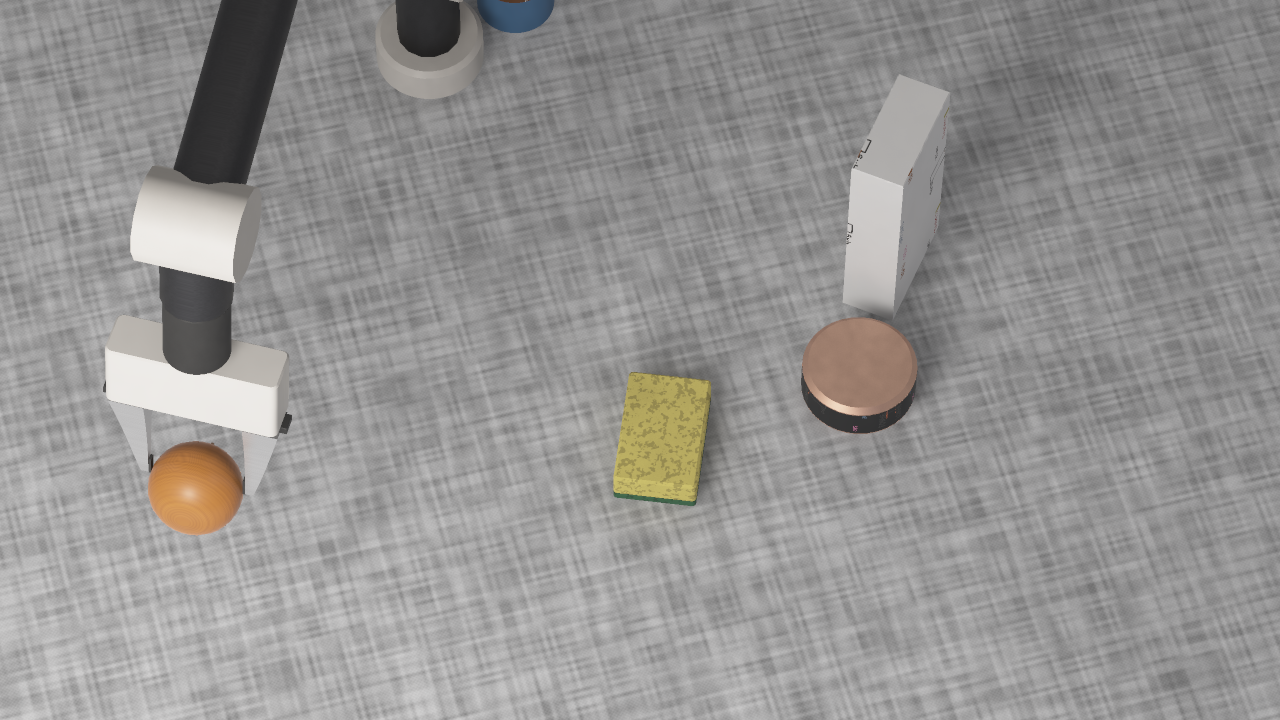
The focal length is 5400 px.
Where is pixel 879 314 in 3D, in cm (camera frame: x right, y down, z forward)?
(17.9, -3.4, 403.6)

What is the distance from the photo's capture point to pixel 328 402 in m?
3.997

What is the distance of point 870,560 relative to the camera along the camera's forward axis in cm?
392.8

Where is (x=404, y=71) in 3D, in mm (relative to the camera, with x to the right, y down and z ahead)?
(-179, -220, 4115)

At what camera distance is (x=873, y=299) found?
402.2 centimetres

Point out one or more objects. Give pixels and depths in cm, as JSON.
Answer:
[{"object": "can", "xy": [859, 375], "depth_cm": 397.0}]

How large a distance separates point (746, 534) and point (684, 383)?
124mm

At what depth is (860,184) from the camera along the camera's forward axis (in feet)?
12.804

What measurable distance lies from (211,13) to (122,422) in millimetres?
644

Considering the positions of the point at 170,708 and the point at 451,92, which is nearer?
the point at 170,708

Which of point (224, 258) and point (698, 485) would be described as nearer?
point (224, 258)

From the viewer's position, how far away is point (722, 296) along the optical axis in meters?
4.047

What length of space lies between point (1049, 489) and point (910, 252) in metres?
0.206

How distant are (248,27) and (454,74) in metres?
0.658

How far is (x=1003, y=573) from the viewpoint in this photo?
392.2 cm

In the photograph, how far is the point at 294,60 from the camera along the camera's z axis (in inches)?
163.75

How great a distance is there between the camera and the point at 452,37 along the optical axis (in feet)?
13.493

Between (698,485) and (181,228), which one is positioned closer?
(181,228)
